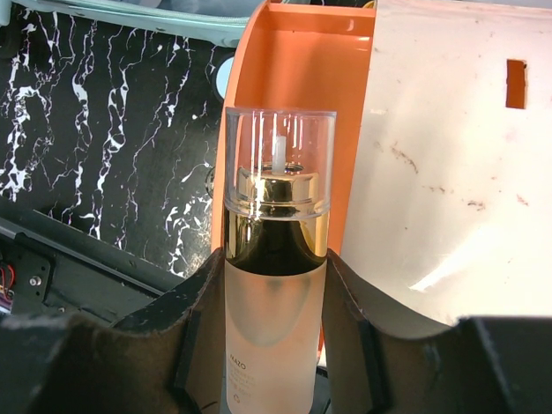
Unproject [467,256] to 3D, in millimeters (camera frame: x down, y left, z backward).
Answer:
(19, -75, -133)

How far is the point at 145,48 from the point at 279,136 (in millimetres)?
380

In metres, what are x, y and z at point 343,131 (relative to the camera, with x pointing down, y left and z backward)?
(-0.041, -0.037, -0.188)

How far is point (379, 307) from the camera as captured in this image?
0.081m

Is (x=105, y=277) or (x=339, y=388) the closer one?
(x=339, y=388)

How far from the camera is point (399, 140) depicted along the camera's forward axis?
0.132 m

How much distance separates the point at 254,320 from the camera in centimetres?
12.1

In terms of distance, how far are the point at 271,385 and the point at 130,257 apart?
37.8cm

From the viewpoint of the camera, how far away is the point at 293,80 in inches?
7.71

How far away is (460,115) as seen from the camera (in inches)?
5.12

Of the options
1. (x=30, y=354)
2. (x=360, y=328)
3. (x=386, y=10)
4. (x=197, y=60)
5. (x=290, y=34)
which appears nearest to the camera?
(x=30, y=354)

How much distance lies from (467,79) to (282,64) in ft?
0.328

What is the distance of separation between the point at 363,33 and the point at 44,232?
0.492 metres

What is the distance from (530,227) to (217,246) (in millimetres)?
127

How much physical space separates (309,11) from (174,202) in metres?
0.308

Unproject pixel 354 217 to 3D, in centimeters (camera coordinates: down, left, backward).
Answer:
(0.4, -3.2, -13.9)

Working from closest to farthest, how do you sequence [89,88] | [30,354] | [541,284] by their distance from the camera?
[30,354]
[541,284]
[89,88]

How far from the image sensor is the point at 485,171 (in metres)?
0.128

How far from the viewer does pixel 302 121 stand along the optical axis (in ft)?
0.348

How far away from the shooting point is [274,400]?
132 millimetres

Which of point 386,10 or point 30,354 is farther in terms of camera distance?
point 386,10

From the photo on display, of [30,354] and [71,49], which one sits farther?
[71,49]

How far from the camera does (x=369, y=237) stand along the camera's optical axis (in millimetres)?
139
